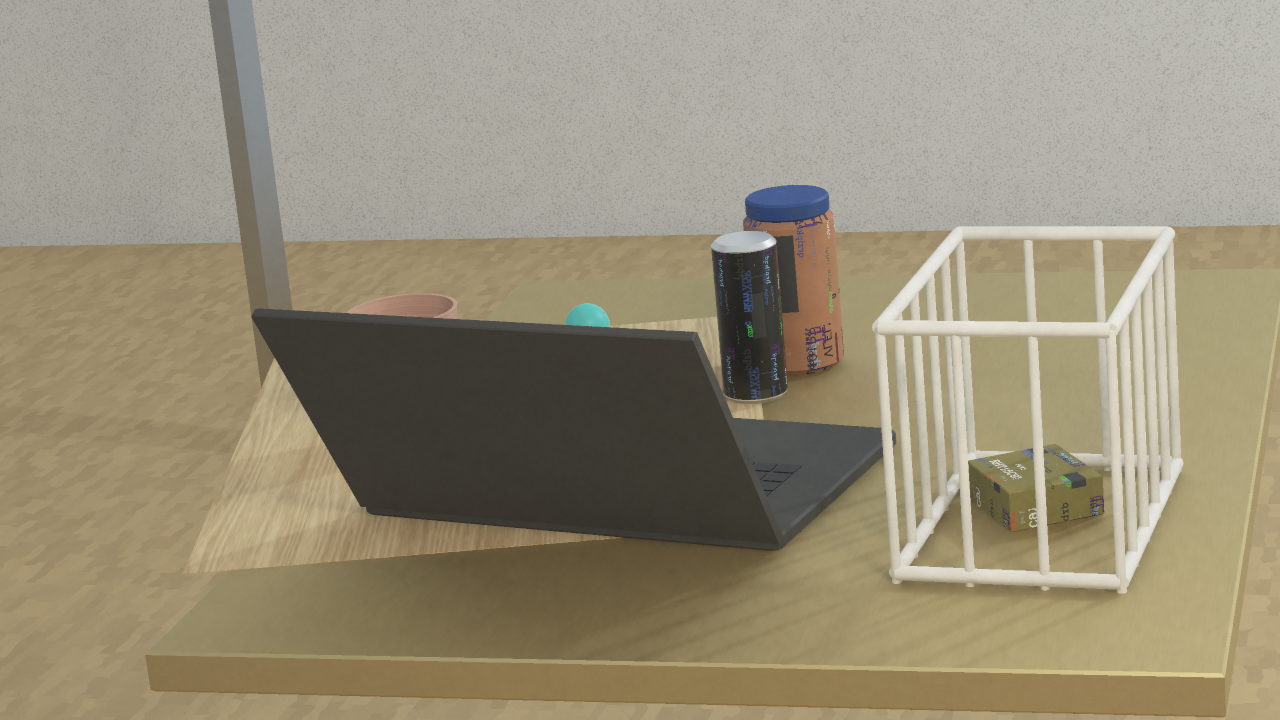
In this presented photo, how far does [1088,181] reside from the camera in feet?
17.524

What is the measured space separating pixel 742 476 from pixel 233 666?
368mm

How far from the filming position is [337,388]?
2.041 m

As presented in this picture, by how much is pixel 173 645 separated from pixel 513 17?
3.704 meters

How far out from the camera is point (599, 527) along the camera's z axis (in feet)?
6.767

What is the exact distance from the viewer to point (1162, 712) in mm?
1761

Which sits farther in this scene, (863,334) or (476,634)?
(863,334)

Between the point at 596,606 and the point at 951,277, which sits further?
the point at 951,277

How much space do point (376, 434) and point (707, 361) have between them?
0.309 m

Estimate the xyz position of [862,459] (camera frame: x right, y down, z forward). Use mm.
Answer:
(167, 75, 2138)

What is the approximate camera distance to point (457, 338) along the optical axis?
1944 millimetres

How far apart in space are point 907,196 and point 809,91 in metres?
0.274

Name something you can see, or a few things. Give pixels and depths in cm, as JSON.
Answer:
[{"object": "jar", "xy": [803, 272], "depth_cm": 235.4}, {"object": "box", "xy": [1014, 487], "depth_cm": 200.1}]

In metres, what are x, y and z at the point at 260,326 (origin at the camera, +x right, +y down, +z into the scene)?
(-0.268, -0.024, 2.014)

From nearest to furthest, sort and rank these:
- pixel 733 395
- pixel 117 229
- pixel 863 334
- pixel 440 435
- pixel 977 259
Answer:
pixel 440 435, pixel 733 395, pixel 863 334, pixel 977 259, pixel 117 229

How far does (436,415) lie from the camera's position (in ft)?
6.641

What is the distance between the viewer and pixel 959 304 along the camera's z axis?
2.099 metres

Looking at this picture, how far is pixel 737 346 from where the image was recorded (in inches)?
90.86
